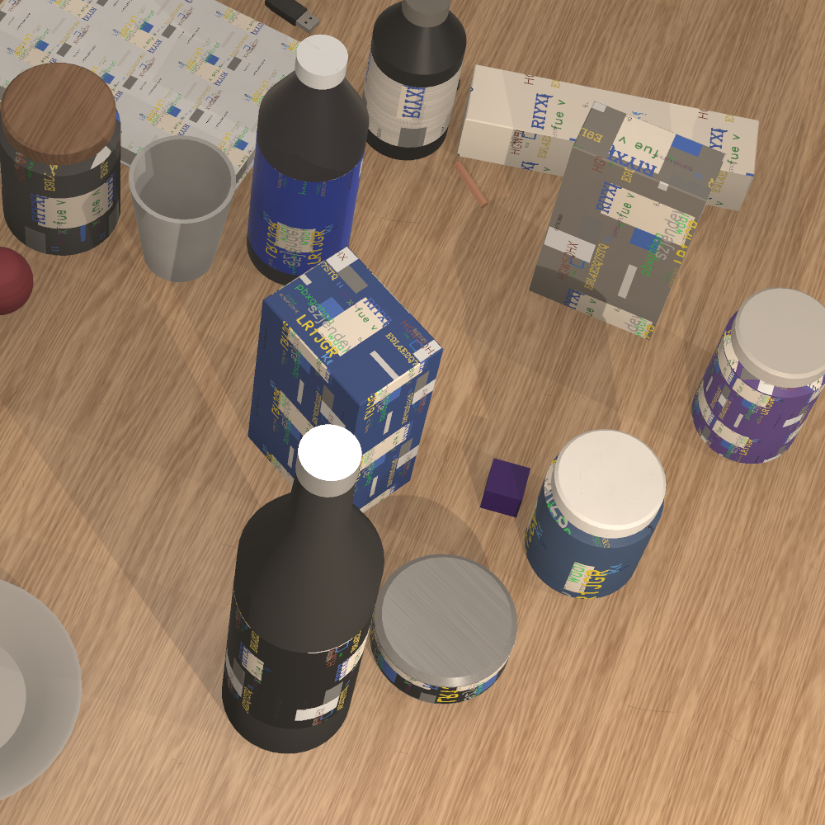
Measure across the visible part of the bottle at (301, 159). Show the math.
Real span ≈ 6.6 cm
Edge pixels: (254, 155), (361, 165)
Span in the image = √((361 − 254)² + (165 − 155)²) = 107 px
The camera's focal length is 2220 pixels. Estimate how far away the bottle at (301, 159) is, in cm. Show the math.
Distance from the camera = focal length × real span / span in the image = 2220 × 6.6 / 107 = 136.9 cm
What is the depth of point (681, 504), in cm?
139.5
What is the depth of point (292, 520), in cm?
108.7
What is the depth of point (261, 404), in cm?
133.2
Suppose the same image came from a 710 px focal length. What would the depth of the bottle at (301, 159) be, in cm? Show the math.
Distance from the camera = focal length × real span / span in the image = 710 × 6.6 / 107 = 43.8 cm
